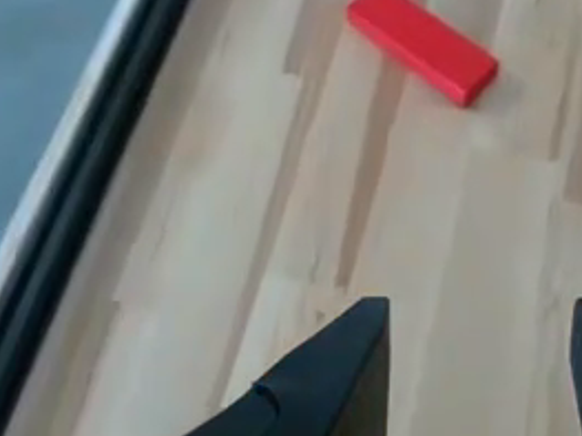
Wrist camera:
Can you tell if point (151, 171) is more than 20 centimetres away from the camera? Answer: Yes
